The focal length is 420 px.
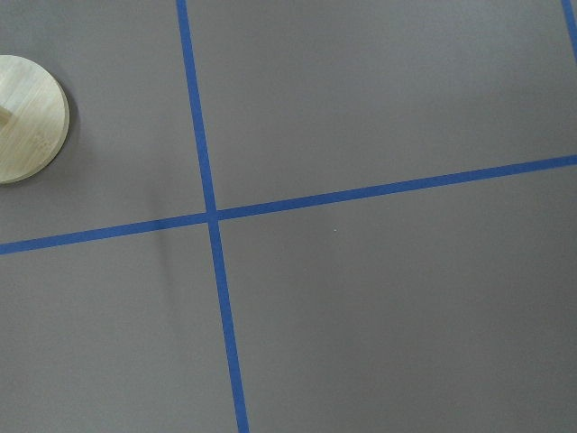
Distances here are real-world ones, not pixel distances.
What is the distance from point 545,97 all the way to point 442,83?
108 millimetres

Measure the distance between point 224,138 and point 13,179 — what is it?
8.04 inches

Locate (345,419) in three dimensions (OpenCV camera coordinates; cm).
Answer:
(5.3, 18.9, 39.4)

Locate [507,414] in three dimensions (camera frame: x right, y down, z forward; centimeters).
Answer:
(20.8, 18.7, 39.8)

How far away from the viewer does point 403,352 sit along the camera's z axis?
1.317 ft

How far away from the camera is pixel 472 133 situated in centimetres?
42.3

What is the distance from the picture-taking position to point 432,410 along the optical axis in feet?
1.30

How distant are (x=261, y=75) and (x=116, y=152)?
6.41 inches

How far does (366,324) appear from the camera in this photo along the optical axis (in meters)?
0.40

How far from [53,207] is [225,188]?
0.17 m

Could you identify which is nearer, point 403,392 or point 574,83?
point 403,392

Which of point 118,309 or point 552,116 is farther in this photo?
point 552,116

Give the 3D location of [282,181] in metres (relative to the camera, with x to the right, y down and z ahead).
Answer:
(-0.006, -0.037, 0.414)

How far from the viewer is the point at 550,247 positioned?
0.41 m

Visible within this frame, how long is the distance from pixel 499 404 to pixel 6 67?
575 mm

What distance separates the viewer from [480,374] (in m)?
0.40

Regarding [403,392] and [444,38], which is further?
[444,38]

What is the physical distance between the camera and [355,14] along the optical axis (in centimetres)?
43.2

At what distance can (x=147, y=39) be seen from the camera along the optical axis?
1.389ft

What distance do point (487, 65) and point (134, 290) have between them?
16.49 inches

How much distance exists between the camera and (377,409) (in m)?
0.40
